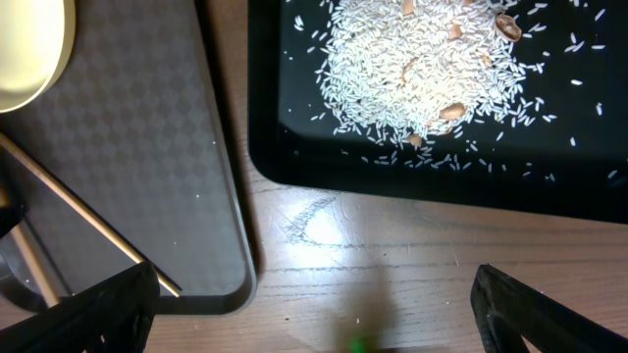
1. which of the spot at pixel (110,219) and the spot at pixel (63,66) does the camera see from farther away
The spot at pixel (110,219).
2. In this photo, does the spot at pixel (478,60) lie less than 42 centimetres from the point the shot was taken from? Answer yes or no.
Yes.
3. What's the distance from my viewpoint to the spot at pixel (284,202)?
27.1 centimetres.
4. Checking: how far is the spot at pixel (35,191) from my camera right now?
30.2 centimetres.
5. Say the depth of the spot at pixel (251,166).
26.4 centimetres.
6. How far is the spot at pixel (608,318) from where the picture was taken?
26.1 centimetres.
